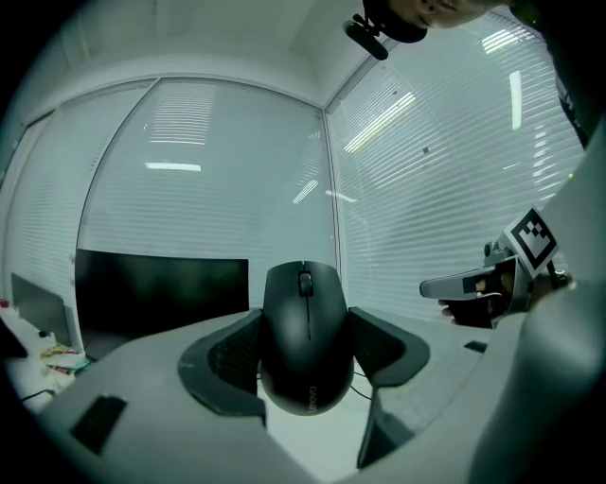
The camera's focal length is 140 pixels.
estimated depth of the point at [289, 288]	10.4 cm
the point at [243, 257] ↔ the point at [294, 276] distance	49.0 cm
pixel of the black Lenovo computer mouse	[305, 334]
